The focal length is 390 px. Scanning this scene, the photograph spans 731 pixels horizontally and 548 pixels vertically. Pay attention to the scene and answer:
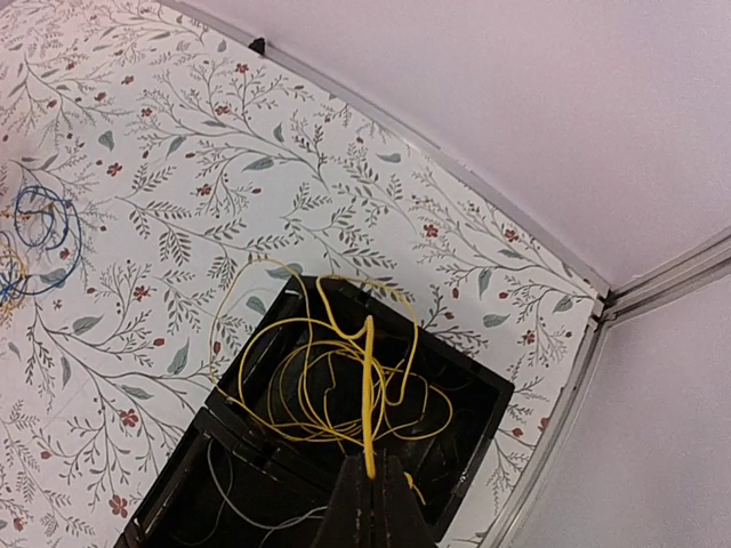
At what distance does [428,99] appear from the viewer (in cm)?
39.3

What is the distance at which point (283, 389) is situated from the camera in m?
0.286

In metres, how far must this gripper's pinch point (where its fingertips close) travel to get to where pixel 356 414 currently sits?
0.206

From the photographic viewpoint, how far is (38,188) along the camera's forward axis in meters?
0.305

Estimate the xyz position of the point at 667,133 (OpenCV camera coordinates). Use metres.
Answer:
(0.258, -0.119, 0.251)

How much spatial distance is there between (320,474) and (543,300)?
0.281 m

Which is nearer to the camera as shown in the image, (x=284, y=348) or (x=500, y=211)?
(x=284, y=348)

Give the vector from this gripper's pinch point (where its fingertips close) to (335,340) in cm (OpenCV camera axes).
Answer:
(-2.6, 0.1, 20.2)

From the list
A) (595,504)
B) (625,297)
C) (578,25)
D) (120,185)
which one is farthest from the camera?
(625,297)

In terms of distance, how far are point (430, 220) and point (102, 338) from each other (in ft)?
1.058

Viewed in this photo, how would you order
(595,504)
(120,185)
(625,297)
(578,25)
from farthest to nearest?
(625,297) → (120,185) → (595,504) → (578,25)

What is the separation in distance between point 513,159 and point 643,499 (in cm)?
34.9

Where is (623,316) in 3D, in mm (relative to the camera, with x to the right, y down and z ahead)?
(313, 55, 404)

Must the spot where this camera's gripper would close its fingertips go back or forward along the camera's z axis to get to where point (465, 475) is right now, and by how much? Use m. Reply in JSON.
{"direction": "forward", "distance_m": 0.127}

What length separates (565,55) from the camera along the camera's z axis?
0.264 meters

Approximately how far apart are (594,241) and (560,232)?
0.141 feet

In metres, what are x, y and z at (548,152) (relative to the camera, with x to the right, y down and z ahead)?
(0.183, -0.120, 0.351)

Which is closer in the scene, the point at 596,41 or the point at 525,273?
the point at 596,41

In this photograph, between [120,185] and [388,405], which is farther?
[120,185]

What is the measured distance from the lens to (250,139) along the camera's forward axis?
14.71 inches

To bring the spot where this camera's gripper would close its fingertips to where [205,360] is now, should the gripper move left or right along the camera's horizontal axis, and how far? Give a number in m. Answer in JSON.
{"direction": "left", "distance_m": 0.131}

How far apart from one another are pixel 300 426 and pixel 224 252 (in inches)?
6.30

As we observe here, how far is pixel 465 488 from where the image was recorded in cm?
21.5

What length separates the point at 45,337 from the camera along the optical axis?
0.260 m

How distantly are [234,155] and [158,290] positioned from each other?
0.153 m

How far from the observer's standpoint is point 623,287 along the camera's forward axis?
408 mm

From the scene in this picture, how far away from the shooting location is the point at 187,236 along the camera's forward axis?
1.059 ft
